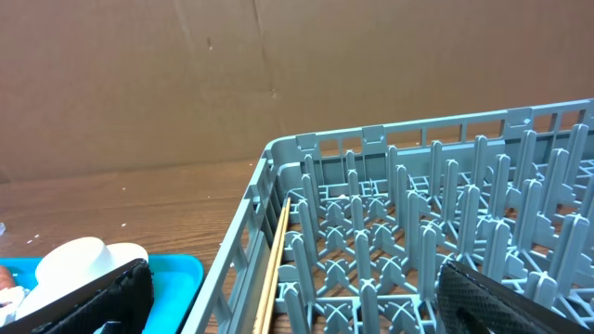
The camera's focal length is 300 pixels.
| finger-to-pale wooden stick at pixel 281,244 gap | 25.0 centimeters. |
